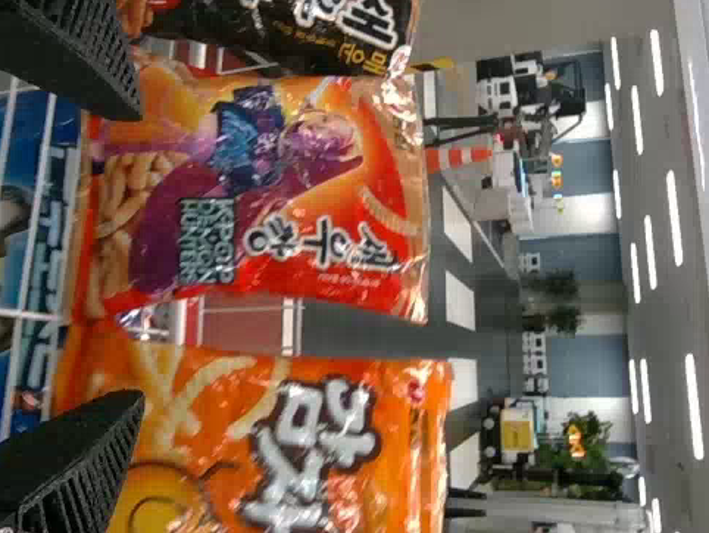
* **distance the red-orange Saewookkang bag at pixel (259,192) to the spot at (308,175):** 3.1 cm.
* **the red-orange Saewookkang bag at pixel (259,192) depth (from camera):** 33.8 cm.
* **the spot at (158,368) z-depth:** 31.4 cm.
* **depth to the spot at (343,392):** 33.1 cm.
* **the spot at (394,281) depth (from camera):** 36.0 cm.
